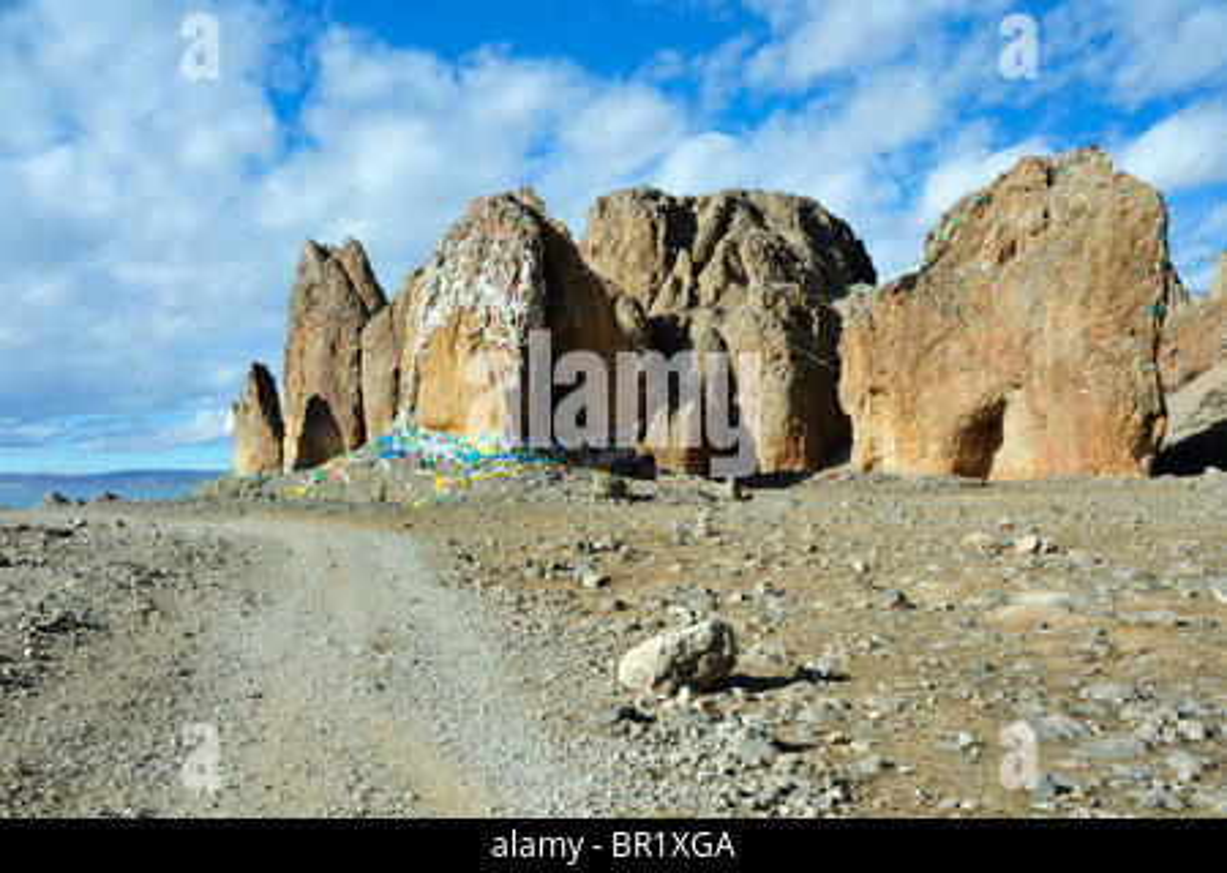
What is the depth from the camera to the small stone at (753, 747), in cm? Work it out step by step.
Opposite edges: (726, 745), (780, 752)
Real size across the line of sight ≈ 35.8 cm
Size in the image = √((780 − 726)² + (752 − 745)²) = 54 px
Focal length ≈ 760 px
Depth = focal length × real size ÷ size in the image = 760 × 35.8 ÷ 54 = 503.9 cm
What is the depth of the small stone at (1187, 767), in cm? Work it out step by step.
Opposite edges: (1168, 755), (1214, 769)
Real size across the line of sight ≈ 27.4 cm
Size in the image = √((1214 − 1168)² + (769 − 755)²) = 48 px
Depth = focal length × real size ÷ size in the image = 760 × 27.4 ÷ 48 = 433.8 cm
